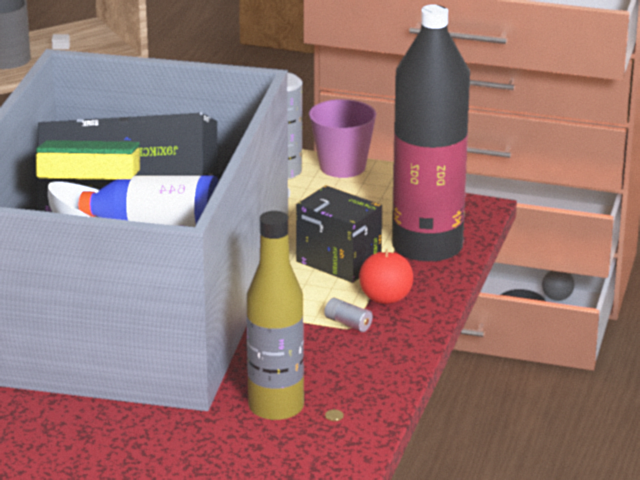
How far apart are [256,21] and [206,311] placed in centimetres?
278.5

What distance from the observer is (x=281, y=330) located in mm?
2116

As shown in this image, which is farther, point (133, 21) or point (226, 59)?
point (226, 59)

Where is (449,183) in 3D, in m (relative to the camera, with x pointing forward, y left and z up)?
(2.411, -0.154, 0.067)

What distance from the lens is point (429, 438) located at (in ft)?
11.41

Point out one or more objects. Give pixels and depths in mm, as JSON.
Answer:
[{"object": "box", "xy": [337, 232], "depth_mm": 2393}]

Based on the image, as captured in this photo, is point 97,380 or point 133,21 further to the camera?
point 133,21

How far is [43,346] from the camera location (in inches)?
86.01

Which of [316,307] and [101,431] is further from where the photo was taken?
[316,307]

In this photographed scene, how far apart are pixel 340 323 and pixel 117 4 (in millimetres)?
1573

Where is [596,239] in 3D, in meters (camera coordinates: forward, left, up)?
(3.630, -0.495, 0.001)

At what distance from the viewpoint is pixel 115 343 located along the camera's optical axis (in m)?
2.16

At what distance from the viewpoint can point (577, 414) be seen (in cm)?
354.1

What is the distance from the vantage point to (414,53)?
7.715ft

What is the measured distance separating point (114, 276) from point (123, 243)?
0.04 m

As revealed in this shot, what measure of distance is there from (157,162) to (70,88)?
0.615ft

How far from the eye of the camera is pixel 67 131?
94.14 inches

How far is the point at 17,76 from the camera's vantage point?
363.4 cm
